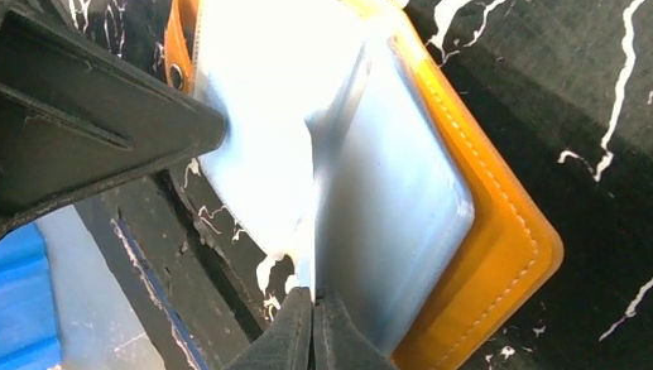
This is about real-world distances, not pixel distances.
dist pixel 560,181 to pixel 254,202	4.4 inches
closer: pixel 254,202 or pixel 147,10	Pixel 254,202
camera depth of pixel 560,181	5.0 inches
camera depth of pixel 467,326	5.5 inches
depth reading for pixel 133,94	7.1 inches
farther item, pixel 133,147 vs pixel 555,19	Pixel 133,147
